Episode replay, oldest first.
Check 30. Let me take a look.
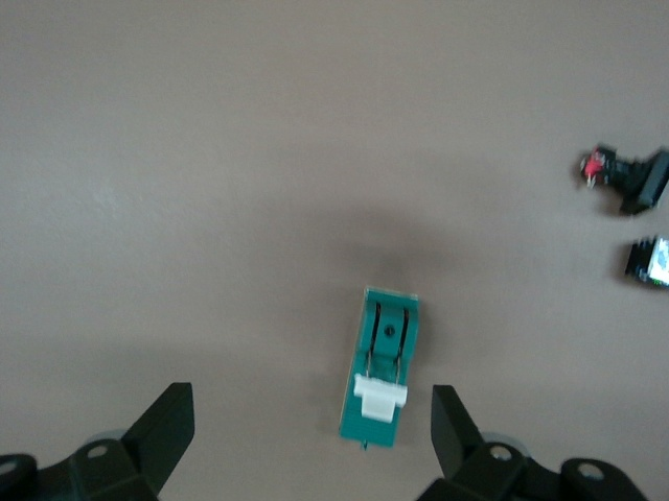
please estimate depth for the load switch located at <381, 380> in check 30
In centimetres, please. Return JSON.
{"value_cm": 30.3}

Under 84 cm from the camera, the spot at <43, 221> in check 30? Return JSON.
{"value": true}

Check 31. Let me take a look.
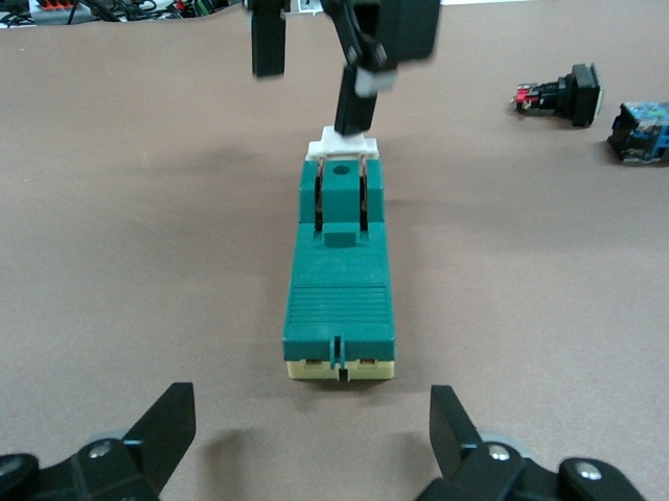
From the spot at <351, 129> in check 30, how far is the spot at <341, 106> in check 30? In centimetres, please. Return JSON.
{"value_cm": 2.4}

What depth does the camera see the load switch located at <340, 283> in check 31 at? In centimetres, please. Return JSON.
{"value_cm": 16.9}

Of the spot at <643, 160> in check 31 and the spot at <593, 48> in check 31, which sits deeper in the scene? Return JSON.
{"value": "spot at <593, 48> in check 31"}

